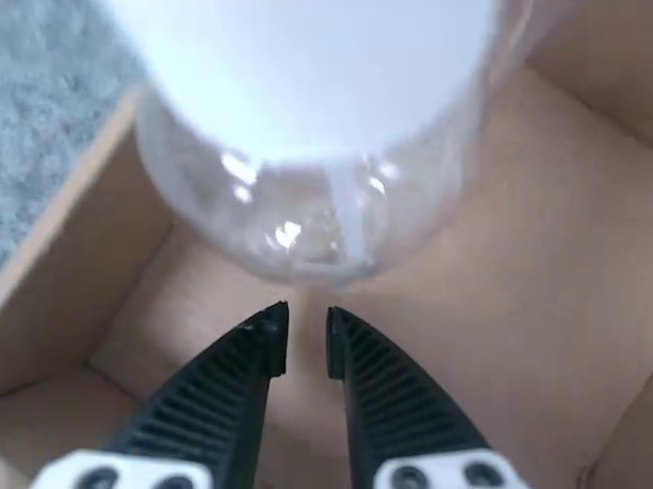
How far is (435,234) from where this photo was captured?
5.90 inches

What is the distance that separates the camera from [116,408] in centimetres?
13.0

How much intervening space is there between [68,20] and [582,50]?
16.5cm

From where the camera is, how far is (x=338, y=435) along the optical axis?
0.142 metres

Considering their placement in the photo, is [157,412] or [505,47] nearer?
[157,412]

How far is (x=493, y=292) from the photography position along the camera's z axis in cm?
14.9

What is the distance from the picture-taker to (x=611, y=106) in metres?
0.151

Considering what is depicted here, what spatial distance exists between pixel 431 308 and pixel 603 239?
61 millimetres

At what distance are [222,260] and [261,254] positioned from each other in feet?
0.043

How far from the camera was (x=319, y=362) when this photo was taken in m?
0.144

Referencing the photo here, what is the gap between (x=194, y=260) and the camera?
14.6 cm

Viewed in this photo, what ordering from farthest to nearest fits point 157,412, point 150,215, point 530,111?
point 530,111 → point 150,215 → point 157,412

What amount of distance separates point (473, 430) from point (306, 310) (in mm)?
70

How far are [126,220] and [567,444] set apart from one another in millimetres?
146

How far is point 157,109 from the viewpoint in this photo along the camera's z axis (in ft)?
0.336

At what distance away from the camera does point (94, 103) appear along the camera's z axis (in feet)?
0.493

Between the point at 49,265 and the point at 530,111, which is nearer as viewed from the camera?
the point at 49,265

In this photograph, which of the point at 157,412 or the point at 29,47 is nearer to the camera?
the point at 157,412

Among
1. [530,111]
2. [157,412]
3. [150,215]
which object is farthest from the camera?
[530,111]

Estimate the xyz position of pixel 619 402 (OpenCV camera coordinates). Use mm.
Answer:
(90, 50, 146)

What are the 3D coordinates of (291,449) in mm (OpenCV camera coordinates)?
(-14, 62, 141)

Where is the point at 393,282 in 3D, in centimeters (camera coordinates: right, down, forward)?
(1.8, 1.2, 14.8)

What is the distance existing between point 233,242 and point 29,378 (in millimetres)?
63
